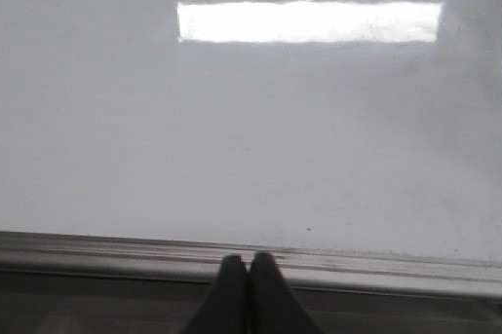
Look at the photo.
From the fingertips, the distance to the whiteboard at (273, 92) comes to 18.8 cm.
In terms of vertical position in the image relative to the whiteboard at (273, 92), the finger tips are further down.
